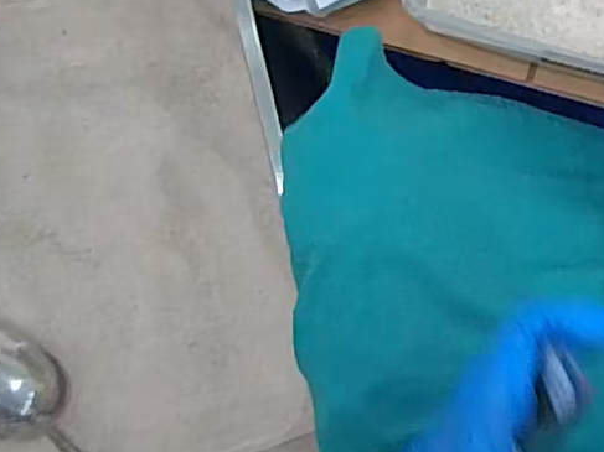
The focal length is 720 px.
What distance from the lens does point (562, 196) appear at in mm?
549

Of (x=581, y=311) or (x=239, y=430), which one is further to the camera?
(x=239, y=430)

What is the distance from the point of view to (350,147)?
46.2 cm

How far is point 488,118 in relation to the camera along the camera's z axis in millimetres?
536

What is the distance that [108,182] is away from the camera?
938 millimetres

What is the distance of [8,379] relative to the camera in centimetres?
88.4

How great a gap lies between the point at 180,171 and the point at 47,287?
193 mm

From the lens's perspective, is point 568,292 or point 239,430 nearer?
point 568,292

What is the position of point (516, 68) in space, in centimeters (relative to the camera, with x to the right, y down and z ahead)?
(17.3, -12.8, 55.1)

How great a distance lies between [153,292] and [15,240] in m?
0.173

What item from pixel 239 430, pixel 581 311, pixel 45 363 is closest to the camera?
pixel 581 311

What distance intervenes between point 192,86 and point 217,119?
0.052 metres

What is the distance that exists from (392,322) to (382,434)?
0.068 metres

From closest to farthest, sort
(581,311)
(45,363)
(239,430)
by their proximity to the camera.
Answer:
(581,311) < (239,430) < (45,363)

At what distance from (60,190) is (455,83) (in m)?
0.556

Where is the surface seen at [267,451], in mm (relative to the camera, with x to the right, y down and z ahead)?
(-26, 217, 747)

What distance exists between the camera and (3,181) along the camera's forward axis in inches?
37.49

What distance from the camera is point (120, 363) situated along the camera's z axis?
87.3 cm

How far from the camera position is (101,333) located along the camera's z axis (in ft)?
2.927

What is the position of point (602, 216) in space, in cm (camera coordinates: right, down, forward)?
(24.7, -0.7, 55.6)

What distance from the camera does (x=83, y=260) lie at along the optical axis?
3.039 ft

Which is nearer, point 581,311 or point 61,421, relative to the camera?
point 581,311

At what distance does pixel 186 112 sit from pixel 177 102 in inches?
0.63
